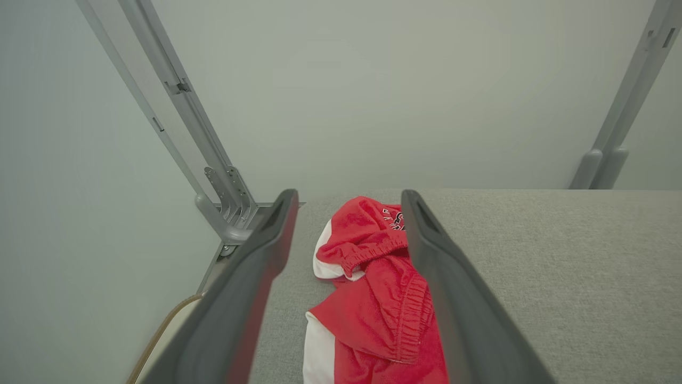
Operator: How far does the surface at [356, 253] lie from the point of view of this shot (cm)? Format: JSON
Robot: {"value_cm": 26.2}
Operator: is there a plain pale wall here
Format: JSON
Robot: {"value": true}
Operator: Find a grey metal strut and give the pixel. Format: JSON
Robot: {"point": [192, 114]}
